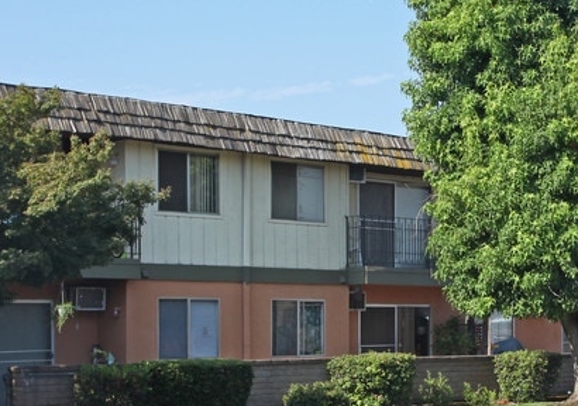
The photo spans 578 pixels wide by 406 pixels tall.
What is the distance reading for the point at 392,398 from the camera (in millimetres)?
24949

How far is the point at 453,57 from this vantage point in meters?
25.5

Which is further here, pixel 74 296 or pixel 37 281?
pixel 74 296

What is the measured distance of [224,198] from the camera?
1061 inches

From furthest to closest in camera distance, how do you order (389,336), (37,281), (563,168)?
(389,336)
(563,168)
(37,281)

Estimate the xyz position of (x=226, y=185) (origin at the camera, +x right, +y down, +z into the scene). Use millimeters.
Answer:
(-1241, -342, 26970)

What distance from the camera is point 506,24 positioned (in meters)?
24.9

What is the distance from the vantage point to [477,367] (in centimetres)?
2806

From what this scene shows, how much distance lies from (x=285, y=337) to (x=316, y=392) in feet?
13.3

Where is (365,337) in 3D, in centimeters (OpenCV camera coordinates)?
(171, 300, 2984)

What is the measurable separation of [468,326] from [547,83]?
8633 millimetres

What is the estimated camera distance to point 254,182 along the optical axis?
90.1 feet

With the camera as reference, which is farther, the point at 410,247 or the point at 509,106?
the point at 410,247

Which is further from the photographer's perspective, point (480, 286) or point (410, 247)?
point (410, 247)

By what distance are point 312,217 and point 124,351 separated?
5405 millimetres

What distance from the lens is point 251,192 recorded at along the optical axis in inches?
1077

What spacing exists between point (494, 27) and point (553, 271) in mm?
4689

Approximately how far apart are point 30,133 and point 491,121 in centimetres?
928

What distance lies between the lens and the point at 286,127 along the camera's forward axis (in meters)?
27.8

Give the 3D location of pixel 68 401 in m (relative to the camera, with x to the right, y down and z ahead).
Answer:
(-3.49, 3.14, 21.34)

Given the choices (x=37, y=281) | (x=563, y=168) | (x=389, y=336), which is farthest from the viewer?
(x=389, y=336)

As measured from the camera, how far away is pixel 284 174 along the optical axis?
2809 centimetres

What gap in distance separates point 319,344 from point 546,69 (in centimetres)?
790
